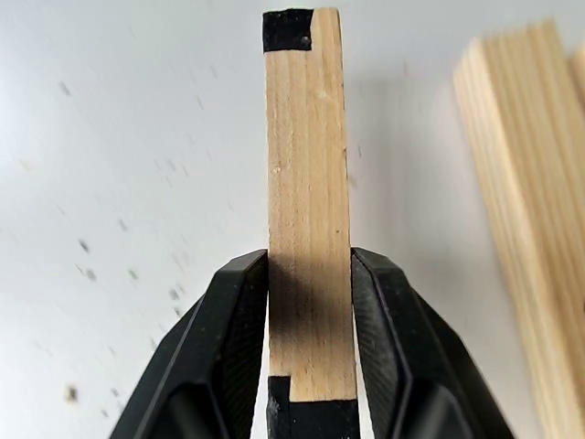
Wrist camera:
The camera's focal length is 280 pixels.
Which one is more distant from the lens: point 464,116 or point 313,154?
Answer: The more distant is point 464,116.
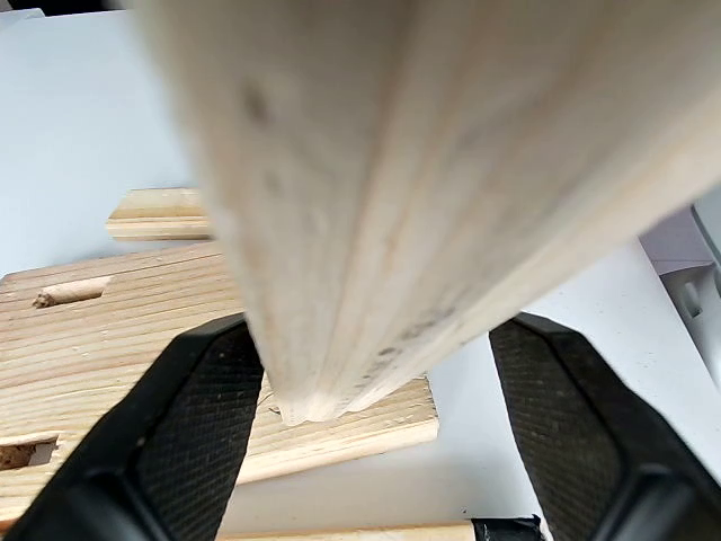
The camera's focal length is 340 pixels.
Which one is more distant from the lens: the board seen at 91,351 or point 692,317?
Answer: The more distant is point 692,317.
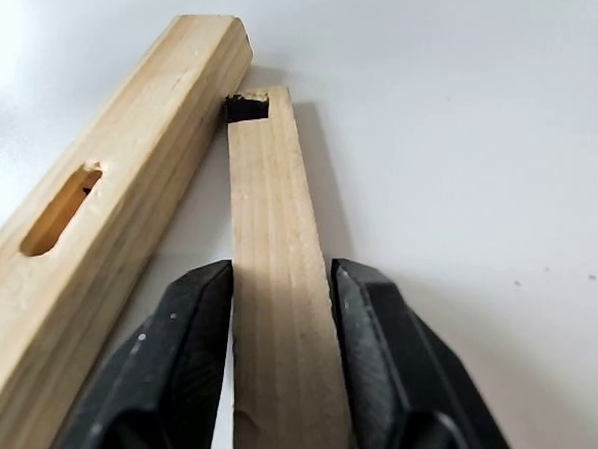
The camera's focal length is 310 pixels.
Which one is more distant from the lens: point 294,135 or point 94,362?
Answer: The more distant is point 294,135.
